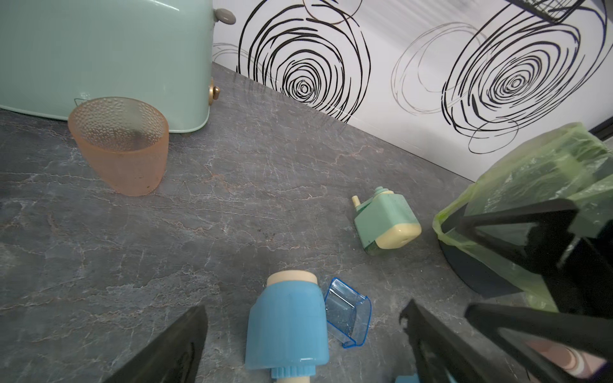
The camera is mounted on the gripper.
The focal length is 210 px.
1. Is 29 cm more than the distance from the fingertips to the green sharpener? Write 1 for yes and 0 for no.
1
